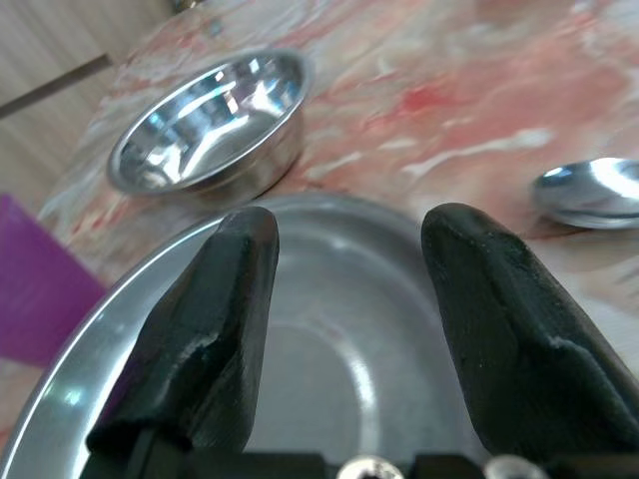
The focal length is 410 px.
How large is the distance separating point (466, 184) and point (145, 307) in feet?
0.55

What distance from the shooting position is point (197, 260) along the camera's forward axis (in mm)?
70

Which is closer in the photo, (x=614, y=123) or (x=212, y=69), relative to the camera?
(x=614, y=123)

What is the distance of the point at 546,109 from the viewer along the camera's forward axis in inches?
8.18

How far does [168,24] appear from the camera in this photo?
94.5 centimetres

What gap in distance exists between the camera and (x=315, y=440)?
0.14 meters

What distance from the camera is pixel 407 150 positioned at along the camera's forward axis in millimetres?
229

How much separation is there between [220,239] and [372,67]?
0.957 feet

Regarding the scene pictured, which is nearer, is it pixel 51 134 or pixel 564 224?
pixel 564 224

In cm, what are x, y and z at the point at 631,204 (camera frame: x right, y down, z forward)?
(10.2, -1.2, 13.1)

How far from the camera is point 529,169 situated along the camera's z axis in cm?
18.4

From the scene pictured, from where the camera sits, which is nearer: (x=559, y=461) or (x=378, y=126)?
(x=559, y=461)

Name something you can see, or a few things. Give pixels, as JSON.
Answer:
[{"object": "spoon", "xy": [588, 193]}]

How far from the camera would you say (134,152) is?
10.90 inches

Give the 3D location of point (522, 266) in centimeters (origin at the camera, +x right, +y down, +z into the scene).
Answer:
(3.3, 0.4, 6.5)

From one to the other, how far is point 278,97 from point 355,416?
21.1 centimetres

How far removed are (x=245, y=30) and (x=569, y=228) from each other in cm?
53.8

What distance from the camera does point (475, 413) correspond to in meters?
0.07
